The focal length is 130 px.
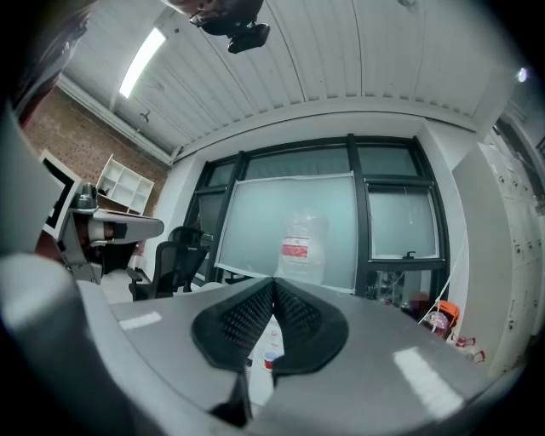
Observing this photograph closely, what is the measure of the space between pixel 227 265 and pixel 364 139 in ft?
7.825

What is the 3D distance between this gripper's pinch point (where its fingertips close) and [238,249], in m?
1.528

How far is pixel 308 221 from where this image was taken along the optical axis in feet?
2.146

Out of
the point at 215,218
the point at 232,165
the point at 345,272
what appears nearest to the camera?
the point at 345,272

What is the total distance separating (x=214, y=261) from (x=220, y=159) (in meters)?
1.859

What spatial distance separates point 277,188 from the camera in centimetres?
159.0

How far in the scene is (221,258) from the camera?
157.6 centimetres

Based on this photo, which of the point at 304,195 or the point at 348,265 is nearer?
the point at 348,265

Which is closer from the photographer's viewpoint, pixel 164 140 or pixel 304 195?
pixel 304 195

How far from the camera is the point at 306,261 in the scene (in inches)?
23.79

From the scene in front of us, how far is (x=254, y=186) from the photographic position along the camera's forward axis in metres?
1.740

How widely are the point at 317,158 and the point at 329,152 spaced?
208mm

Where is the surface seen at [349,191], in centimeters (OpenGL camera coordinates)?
(79.4, 25.0, -124.9)

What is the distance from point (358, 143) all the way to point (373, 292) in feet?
5.773

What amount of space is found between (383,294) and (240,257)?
62.42 inches

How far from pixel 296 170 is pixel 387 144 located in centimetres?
129.0

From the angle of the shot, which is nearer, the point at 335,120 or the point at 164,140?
the point at 335,120

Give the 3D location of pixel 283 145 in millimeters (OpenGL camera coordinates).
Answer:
(121, 1025, -1763)

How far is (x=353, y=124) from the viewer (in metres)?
1.219

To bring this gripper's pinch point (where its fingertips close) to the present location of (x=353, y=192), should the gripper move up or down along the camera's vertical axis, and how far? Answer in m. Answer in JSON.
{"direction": "up", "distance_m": 0.292}

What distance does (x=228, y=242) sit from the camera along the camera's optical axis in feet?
5.292

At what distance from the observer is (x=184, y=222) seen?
1982 millimetres

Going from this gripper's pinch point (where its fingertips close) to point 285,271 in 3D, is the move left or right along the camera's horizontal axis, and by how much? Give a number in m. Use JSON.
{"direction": "right", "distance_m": 0.062}

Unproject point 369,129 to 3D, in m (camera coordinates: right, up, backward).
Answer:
(1.163, 1.049, -1.207)

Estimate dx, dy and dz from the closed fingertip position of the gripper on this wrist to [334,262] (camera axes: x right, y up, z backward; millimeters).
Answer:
(563, -398, -998)

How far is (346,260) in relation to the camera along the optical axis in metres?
1.071

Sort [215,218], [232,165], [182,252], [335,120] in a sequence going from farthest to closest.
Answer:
1. [232,165]
2. [215,218]
3. [335,120]
4. [182,252]
